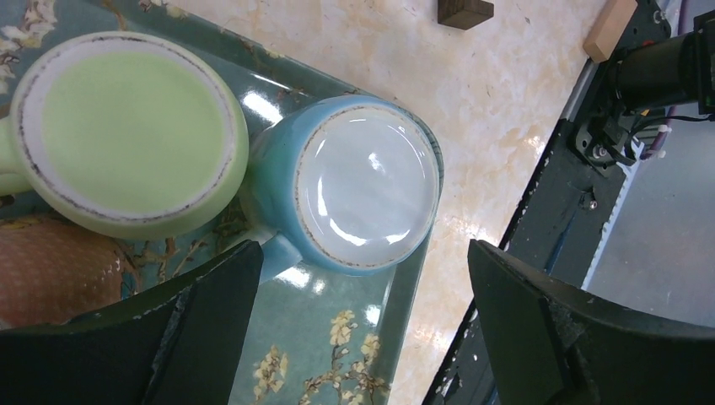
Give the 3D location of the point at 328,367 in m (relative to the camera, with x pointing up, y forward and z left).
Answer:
(-0.115, 0.255, 0.025)

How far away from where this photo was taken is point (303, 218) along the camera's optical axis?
14.6 centimetres

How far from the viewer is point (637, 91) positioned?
1.137ft

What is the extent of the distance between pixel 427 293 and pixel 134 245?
0.209 metres

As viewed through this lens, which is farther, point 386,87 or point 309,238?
point 386,87

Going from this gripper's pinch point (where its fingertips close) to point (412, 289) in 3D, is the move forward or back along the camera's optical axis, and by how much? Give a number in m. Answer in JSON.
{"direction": "forward", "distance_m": 0.117}

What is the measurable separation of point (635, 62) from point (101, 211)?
17.20 inches

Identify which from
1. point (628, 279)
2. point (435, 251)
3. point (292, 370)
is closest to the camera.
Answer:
point (292, 370)

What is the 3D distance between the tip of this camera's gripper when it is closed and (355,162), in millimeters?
37

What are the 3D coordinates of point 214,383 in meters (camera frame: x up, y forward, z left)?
(-0.052, 0.104, 0.043)

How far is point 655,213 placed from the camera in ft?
1.406

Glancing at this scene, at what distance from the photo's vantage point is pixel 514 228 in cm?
33.2

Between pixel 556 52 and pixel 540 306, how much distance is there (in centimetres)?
33.5

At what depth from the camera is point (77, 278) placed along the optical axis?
129 millimetres

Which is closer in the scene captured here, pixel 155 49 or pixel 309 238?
pixel 155 49

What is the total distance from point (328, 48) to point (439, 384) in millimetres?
279

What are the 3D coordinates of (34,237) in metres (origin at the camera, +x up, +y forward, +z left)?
(-0.013, 0.136, 0.124)

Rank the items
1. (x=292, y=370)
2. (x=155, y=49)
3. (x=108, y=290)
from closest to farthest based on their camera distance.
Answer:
(x=155, y=49)
(x=108, y=290)
(x=292, y=370)

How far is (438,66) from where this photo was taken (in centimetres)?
28.4

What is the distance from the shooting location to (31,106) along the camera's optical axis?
0.318 ft

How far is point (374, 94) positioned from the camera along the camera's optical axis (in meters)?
0.262

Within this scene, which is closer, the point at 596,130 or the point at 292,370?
the point at 292,370

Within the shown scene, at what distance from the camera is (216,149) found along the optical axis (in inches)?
4.66

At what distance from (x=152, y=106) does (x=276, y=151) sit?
52 mm

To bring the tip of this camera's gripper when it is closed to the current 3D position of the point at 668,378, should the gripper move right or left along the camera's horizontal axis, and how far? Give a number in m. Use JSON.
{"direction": "right", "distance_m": 0.046}

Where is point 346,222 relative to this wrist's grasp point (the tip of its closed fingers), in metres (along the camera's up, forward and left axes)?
(0.011, 0.005, 0.007)
